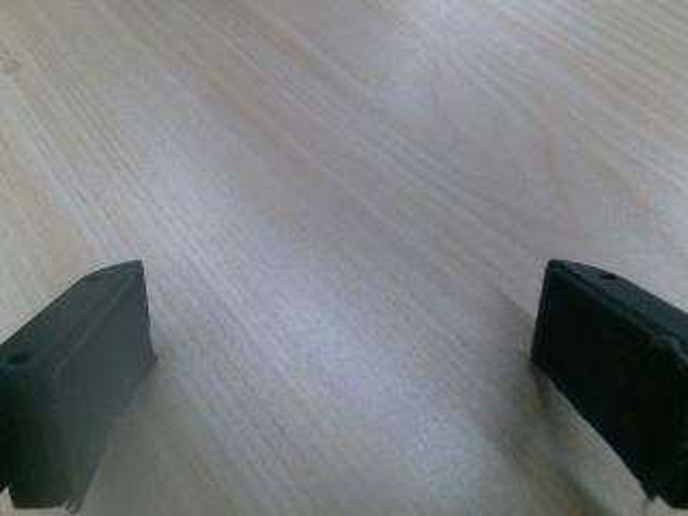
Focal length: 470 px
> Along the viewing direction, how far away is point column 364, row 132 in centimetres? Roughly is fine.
13 cm
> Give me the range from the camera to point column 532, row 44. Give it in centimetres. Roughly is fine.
16 cm
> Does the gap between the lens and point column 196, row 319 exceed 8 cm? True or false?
true
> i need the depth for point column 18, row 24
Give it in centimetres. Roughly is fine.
15 cm
